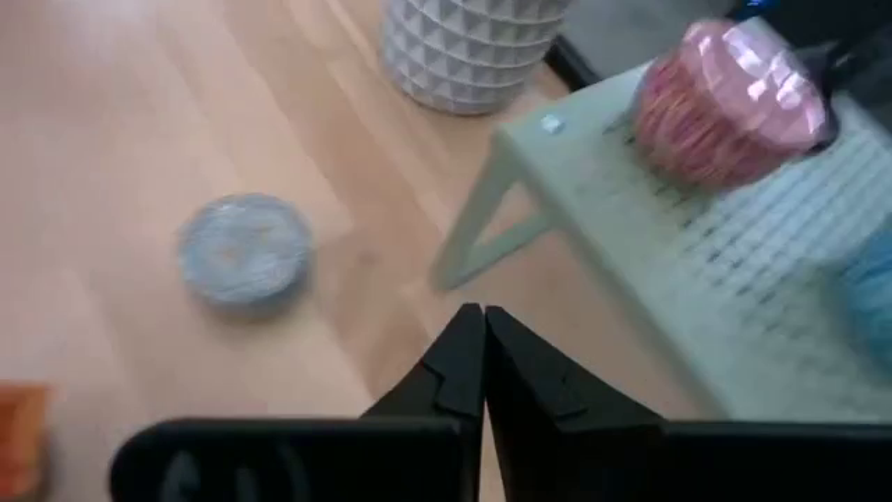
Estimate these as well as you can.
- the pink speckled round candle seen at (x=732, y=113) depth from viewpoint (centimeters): 15.2
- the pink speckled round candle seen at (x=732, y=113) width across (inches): 2.7
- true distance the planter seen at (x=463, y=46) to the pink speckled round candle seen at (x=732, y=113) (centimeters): 18.8
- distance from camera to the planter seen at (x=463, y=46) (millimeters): 296
